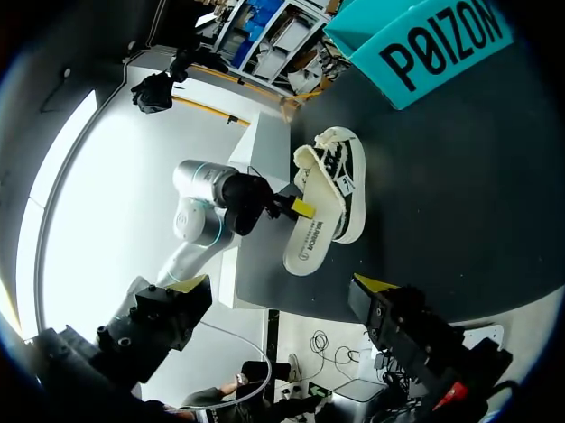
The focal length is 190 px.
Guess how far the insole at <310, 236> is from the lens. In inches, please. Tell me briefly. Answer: From the lens, the insole at <310, 236> is about 11.9 inches away.
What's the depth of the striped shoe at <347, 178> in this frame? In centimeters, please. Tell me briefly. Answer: Along the camera's viewing axis, the striped shoe at <347, 178> is 31.9 centimeters out.
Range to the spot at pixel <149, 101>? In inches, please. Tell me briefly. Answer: The spot at pixel <149, 101> is at a depth of 41.1 inches.
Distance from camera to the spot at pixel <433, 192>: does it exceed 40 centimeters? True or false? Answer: False
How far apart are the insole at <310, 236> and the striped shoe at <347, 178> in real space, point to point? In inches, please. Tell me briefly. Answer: From the insole at <310, 236> to the striped shoe at <347, 178> it is 4.8 inches.
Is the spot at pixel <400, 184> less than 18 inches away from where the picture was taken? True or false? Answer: True
